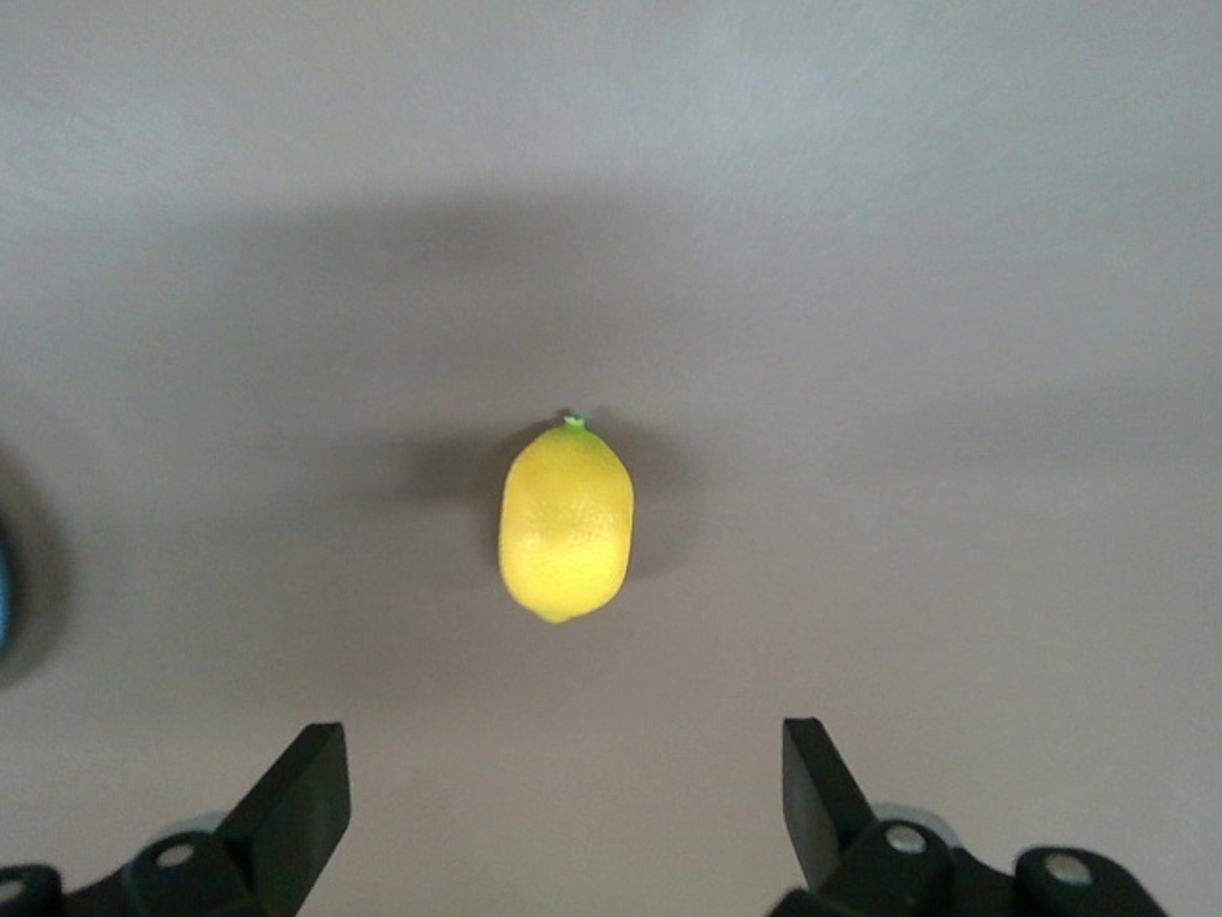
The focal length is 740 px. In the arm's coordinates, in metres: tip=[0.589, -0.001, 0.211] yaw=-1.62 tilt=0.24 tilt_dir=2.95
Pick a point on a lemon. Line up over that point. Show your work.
Lemon: pixel (566, 524)
Going straight down, the gripper lands at: (600, 456)
Offset right in the image ~ -0.014 m
Offset up in the image ~ -0.021 m
Image right, in the arm's axes = (cos(yaw), sin(yaw)) = (cos(-1.62), sin(-1.62)) = (-0.049, -0.999)
Image up, in the arm's axes = (-sin(yaw), cos(yaw)) = (0.999, -0.049)
Move = offset right * image right + offset up * image up = -0.014 * (-0.049, -0.999) + (-0.021) * (0.999, -0.049) = (-0.020, 0.015) m
Target = tip + move = (0.589, -0.001) + (-0.020, 0.015) = (0.569, 0.014) m
Distance to move = sqrt((-0.020)**2 + 0.015**2) = 0.025 m
Already lined up (within 0.02 m)? 0.025 >= 0.02, so no
